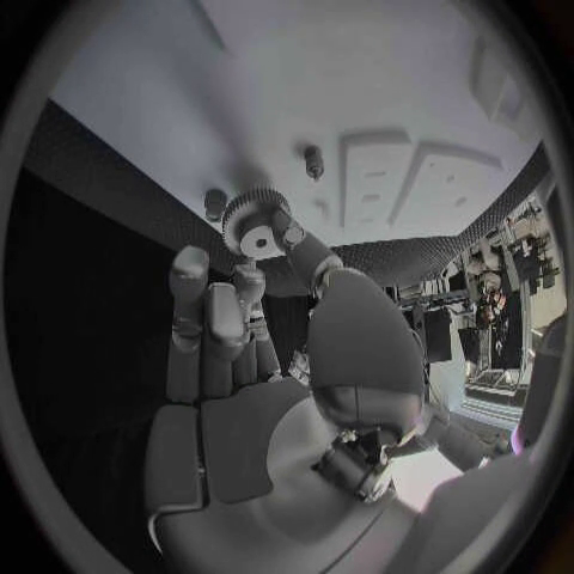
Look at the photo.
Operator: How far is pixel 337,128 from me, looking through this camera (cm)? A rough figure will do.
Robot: Approximately 8cm.
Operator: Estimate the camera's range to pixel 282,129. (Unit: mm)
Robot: Approximately 88mm.
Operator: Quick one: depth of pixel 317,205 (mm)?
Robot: Approximately 162mm.
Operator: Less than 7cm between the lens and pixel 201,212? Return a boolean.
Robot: False
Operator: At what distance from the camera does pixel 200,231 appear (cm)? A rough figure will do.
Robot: Approximately 21cm.
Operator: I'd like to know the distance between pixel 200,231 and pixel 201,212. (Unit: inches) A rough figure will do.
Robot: Approximately 2in.
